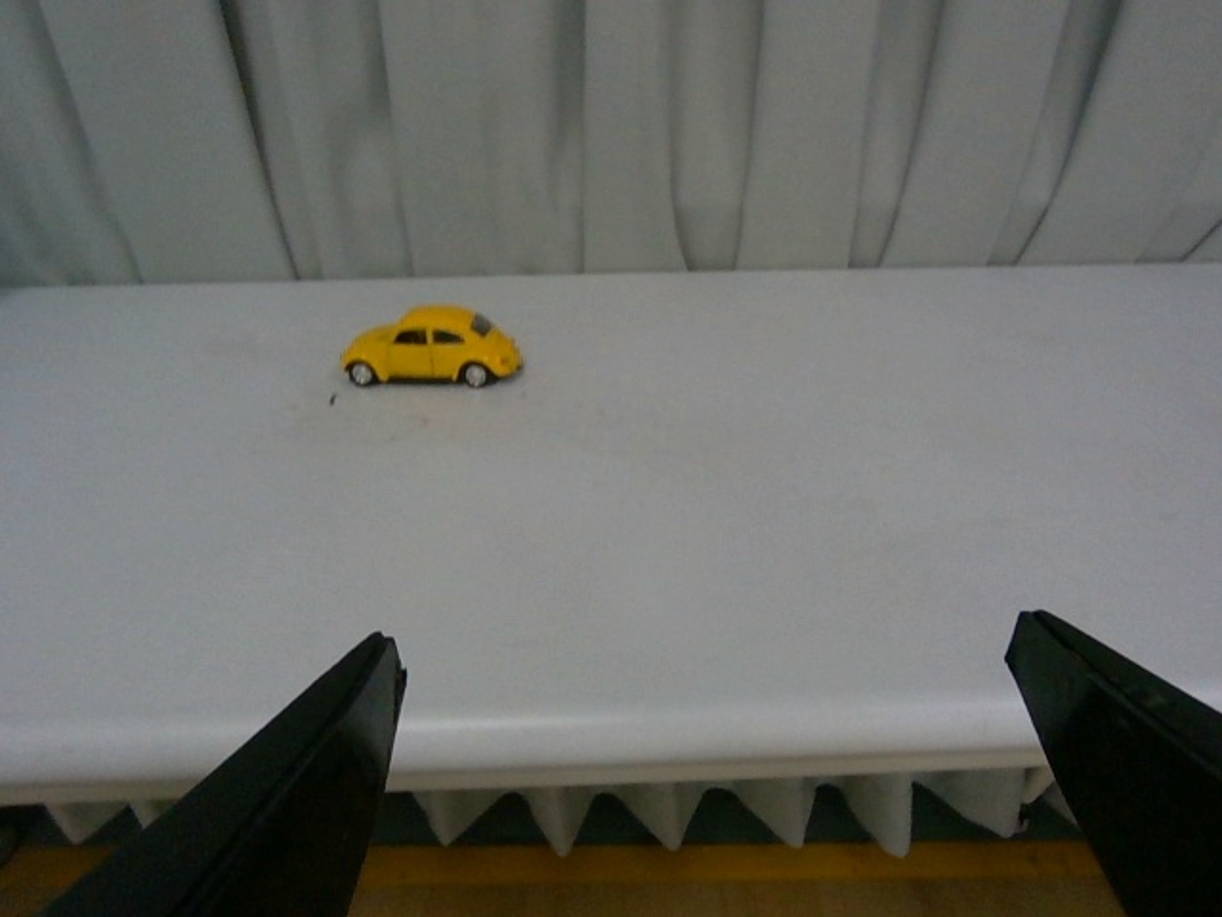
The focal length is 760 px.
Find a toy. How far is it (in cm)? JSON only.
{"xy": [440, 342], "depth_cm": 51.0}
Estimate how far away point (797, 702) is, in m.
0.322
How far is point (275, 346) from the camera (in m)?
0.606
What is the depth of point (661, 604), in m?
0.364
